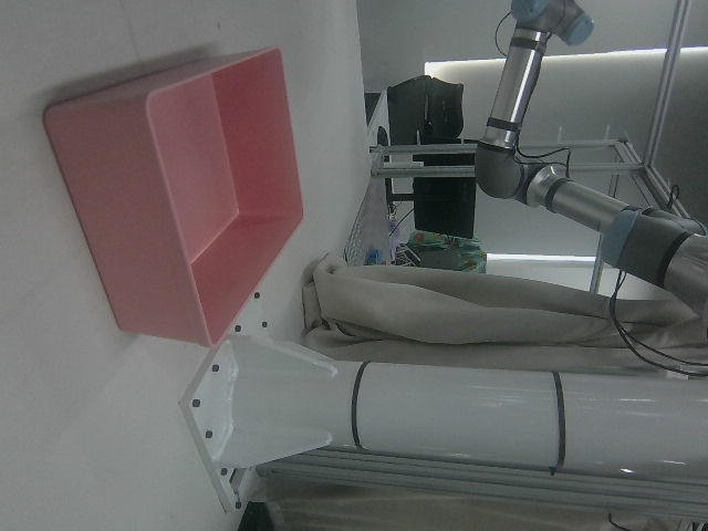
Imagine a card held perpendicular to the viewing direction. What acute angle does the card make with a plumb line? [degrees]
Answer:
12 deg.
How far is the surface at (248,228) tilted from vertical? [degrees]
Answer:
1 deg.
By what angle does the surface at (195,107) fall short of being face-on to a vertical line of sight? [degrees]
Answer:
1 deg.
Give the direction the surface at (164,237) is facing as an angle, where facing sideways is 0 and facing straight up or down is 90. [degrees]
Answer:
3 deg.
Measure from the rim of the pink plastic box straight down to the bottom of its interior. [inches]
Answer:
3.9 inches.
